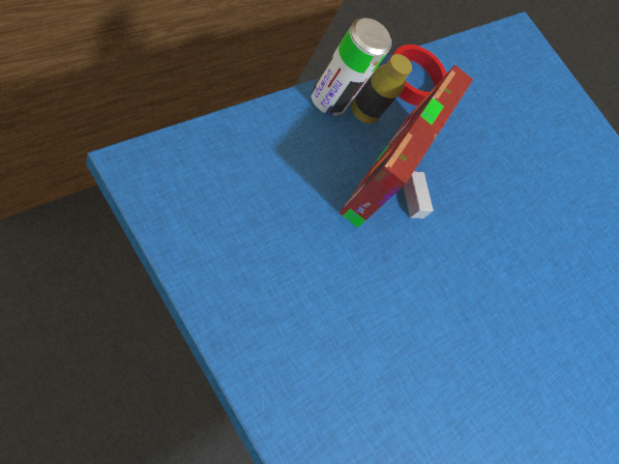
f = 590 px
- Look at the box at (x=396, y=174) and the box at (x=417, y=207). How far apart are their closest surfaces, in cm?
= 1.2
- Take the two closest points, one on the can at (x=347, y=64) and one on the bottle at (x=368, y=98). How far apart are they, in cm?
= 0.8
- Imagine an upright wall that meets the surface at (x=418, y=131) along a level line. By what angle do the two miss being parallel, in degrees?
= 90
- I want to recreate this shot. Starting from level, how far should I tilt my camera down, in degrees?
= 57
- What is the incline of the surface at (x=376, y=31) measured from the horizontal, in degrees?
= 0
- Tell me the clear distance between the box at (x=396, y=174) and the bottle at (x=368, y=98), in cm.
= 3.1
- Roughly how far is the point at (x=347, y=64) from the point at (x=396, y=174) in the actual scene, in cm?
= 16.2
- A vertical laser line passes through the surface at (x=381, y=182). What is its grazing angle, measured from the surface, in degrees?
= 0
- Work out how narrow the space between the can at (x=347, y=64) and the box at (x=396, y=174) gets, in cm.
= 7.4
